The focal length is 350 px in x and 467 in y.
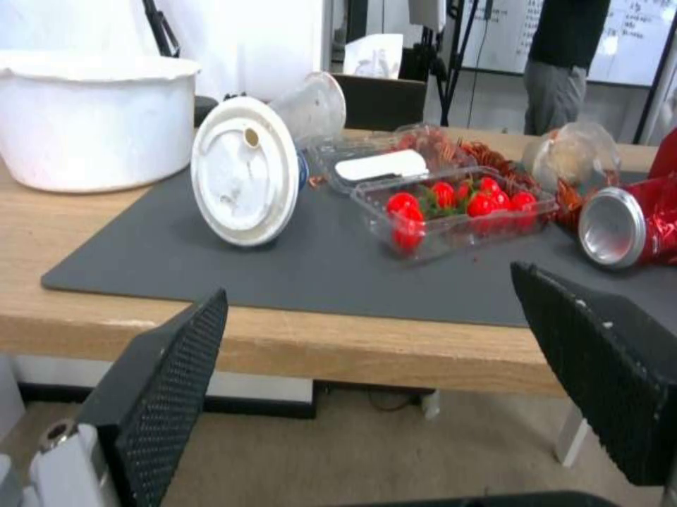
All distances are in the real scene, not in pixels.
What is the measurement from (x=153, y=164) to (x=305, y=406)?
868mm

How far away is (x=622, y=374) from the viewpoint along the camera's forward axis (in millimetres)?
74

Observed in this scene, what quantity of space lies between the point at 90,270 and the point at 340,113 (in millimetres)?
386

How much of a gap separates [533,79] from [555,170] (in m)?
1.42

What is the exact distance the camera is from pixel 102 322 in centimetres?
20.9

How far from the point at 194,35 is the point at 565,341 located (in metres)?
0.84

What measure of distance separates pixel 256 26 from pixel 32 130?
0.49 meters

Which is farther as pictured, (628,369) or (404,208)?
(404,208)

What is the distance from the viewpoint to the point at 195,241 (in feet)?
0.96

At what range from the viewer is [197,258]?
27.2 cm

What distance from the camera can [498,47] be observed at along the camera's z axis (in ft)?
7.74

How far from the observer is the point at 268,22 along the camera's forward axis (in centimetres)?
70.3

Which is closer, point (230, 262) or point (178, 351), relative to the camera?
point (178, 351)

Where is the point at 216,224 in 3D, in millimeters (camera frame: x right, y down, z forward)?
(-97, -22, 280)

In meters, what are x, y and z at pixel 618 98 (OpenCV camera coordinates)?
(2.169, -0.943, 2.631)

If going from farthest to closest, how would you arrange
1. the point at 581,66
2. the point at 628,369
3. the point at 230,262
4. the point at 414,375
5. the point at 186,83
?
the point at 581,66, the point at 186,83, the point at 230,262, the point at 414,375, the point at 628,369

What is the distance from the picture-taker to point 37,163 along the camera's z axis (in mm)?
331

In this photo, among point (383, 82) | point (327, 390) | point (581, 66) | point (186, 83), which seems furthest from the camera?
point (581, 66)

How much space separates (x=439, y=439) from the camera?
111.5 centimetres

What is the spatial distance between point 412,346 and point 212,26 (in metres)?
0.74

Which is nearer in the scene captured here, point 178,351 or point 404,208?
point 178,351

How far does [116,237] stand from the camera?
0.29 m

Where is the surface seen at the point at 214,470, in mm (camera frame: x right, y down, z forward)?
(-348, 446, 978)
